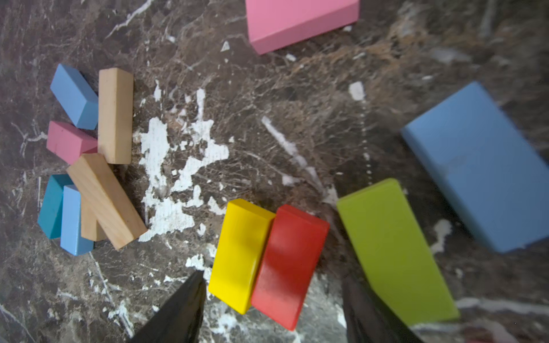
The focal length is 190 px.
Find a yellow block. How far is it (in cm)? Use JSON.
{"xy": [248, 220], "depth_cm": 11.7}
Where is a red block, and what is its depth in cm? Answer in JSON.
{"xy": [294, 247], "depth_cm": 10.8}
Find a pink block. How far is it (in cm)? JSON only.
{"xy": [283, 22], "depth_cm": 10.7}
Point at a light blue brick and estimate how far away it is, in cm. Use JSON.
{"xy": [75, 94], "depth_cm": 18.1}
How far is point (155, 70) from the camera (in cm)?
16.3
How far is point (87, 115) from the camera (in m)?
0.182
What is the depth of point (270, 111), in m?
0.126
